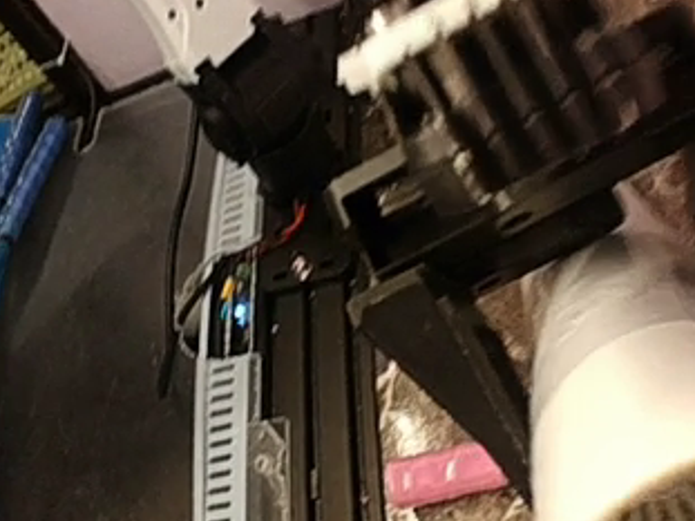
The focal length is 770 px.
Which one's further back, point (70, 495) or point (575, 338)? That would be point (70, 495).
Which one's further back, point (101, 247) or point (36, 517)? That would be point (101, 247).
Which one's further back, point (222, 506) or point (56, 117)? That would be point (56, 117).
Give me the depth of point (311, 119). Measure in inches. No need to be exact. Roughly 21 inches from the viewpoint.
